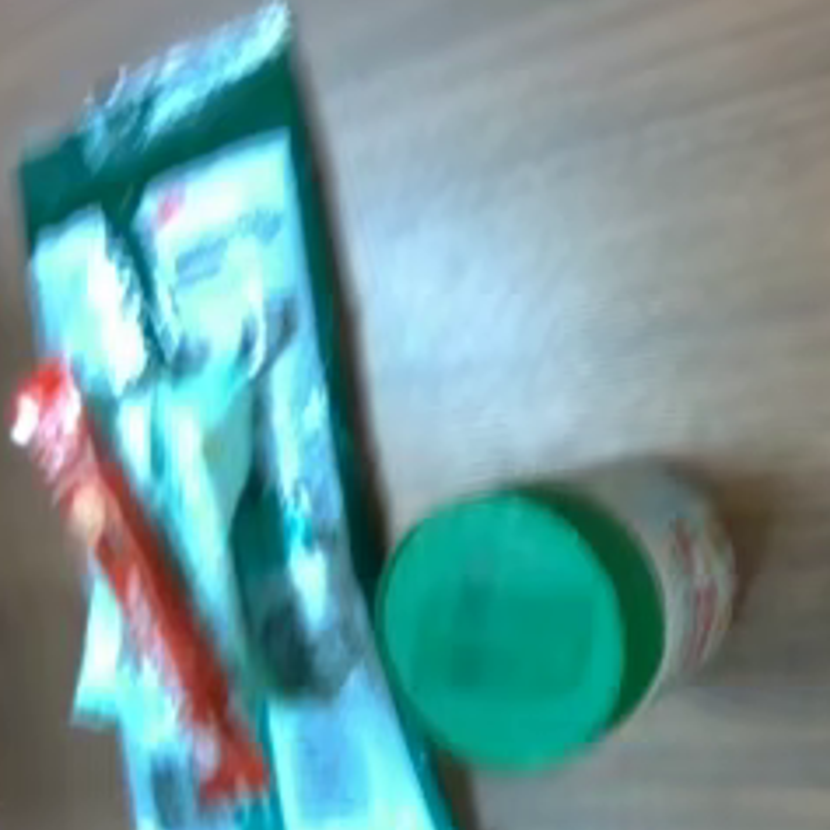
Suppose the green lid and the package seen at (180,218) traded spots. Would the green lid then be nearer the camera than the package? no
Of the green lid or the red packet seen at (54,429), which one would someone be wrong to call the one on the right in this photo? the red packet
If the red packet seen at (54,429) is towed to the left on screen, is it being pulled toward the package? no
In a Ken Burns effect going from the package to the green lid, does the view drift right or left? right
